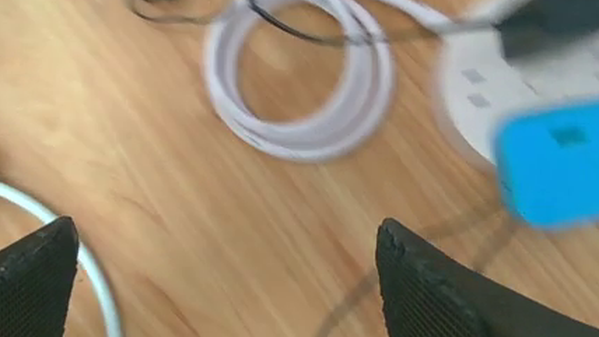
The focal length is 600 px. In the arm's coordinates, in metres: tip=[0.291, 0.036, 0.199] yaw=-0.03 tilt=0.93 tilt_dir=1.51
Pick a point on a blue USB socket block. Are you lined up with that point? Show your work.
Blue USB socket block: at (574, 179)
Where the gripper would land if lowered straight down: (227, 210)
Offset right in the image ≈ 0.165 m
Offset up in the image ≈ 0.016 m
Image right, in the arm's axes = (cos(yaw), sin(yaw)) = (cos(-0.03), sin(-0.03)) = (1.000, -0.030)
Image up, in the arm's axes = (-sin(yaw), cos(yaw)) = (0.030, 1.000)
Move = offset right × image right + offset up × image up = 0.165 × (1.000, -0.030) + 0.016 × (0.030, 1.000) = (0.165, 0.011) m
New position = tip + move = (0.291, 0.036) + (0.165, 0.011) = (0.456, 0.047) m
Length of the move = √(0.165² + 0.011²) = 0.165 m
Lined up (within 0.02 m)? 0.165 ≥ 0.02, so no
